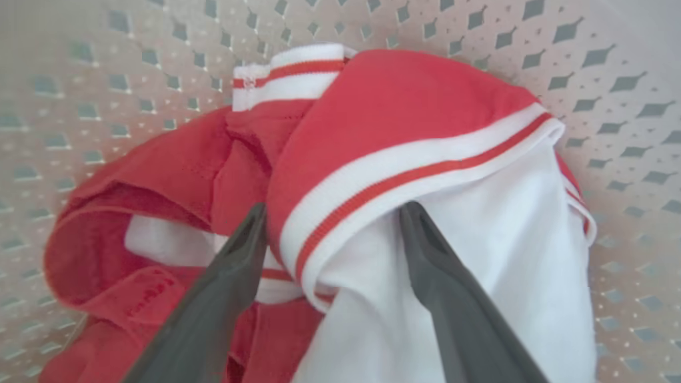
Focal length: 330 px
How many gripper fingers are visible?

Two gripper fingers are visible.

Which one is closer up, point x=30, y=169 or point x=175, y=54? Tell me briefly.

Point x=30, y=169, by the look of it.

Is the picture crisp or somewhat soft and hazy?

Somewhat soft and hazy.

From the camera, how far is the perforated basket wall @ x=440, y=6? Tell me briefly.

Depth: 12.9 cm.

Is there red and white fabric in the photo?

Yes, there is red and white fabric in view.

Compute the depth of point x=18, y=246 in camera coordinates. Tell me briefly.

Around 10.7 cm.

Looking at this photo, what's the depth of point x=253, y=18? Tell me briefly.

Looks like 13.3 cm.

